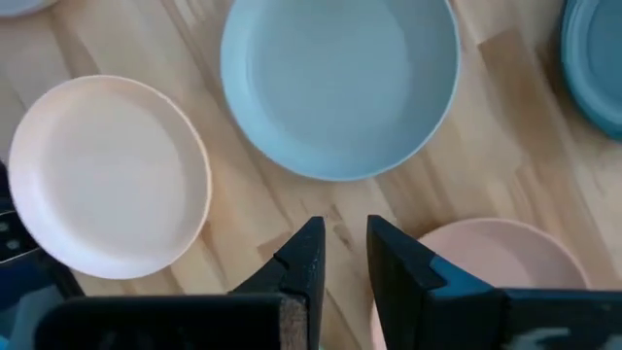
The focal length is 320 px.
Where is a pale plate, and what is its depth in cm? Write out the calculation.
Pixel: (111, 178)
Edges: (109, 76), (109, 277)
Size in the image = 277 - 76 = 201 px
Actual size ≈ 18.6 cm
Distance = focal length × actual size / size in the image = 320 × 18.6 / 201 = 29.6 cm
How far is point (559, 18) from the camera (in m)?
0.271
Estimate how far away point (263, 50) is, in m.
0.285
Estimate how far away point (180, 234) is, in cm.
30.1
